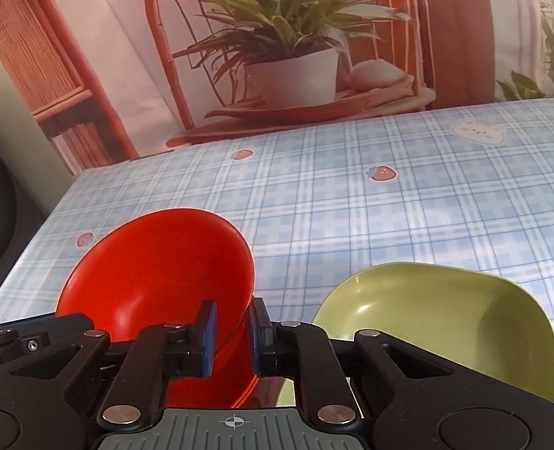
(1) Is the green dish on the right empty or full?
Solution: It looks empty
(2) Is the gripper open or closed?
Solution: Nearly closed
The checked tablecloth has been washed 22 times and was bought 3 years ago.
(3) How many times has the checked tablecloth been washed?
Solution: The checked tablecloth has been washed 22 times.
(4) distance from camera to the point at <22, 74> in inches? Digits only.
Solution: 21.8
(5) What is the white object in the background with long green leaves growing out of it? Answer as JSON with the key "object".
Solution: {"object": "plant pot"}
